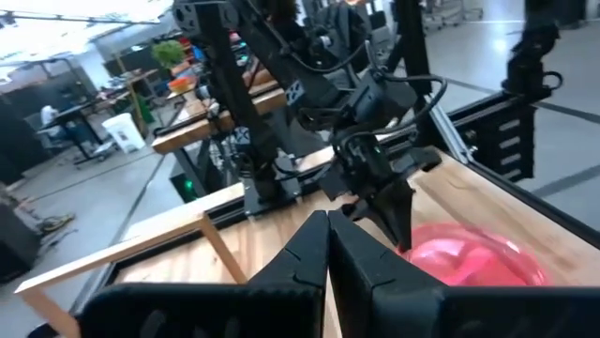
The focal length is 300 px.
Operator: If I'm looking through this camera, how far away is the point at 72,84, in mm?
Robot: 4769
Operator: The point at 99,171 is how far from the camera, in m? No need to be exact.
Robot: 4.78
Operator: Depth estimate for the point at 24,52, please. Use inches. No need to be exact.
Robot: 175
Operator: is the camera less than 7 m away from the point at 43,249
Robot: Yes
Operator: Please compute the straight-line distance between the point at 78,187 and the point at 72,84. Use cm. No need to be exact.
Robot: 169
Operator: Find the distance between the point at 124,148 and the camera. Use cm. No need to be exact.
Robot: 505
